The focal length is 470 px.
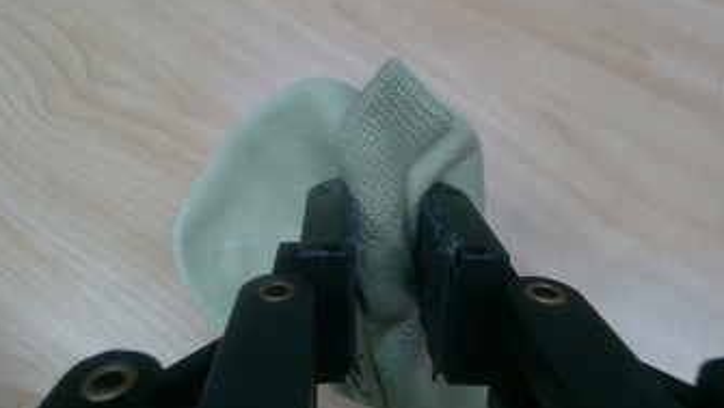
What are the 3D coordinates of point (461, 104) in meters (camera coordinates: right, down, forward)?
(0.045, -0.045, 0.217)

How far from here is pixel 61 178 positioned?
0.666 ft

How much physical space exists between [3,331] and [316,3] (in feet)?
0.67

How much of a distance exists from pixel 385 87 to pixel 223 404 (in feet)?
0.23

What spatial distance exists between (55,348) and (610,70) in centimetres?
26.9

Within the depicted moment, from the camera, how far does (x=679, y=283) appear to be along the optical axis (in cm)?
18.7

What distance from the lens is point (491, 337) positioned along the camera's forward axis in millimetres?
79

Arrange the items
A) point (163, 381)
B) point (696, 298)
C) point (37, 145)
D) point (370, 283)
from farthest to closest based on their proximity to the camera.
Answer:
point (37, 145), point (696, 298), point (370, 283), point (163, 381)

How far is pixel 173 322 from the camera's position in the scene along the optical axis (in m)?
0.18

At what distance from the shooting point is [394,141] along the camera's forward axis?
0.10 meters

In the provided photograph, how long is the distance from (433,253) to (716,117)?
0.20 m

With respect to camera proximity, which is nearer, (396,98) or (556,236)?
(396,98)

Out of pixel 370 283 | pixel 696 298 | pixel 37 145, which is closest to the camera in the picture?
pixel 370 283

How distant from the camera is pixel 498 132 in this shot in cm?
21.1

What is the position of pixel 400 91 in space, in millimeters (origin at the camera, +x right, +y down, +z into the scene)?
(8, -24, 101)

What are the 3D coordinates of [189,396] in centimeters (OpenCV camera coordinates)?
(-2.4, 2.7, 6.4)

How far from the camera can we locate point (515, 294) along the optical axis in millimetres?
73

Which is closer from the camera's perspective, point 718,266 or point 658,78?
point 718,266

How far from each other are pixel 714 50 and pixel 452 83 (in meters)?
0.13

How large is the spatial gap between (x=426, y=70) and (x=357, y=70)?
1.29 inches

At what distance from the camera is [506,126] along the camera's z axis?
0.697 feet

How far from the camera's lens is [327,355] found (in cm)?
8.2

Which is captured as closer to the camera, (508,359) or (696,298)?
(508,359)
